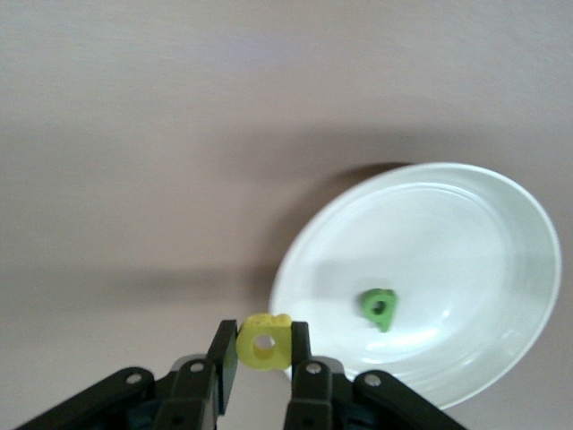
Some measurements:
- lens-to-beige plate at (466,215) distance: 232 mm.
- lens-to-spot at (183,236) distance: 222 mm.
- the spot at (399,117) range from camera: 211 mm.
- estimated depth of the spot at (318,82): 199 mm.
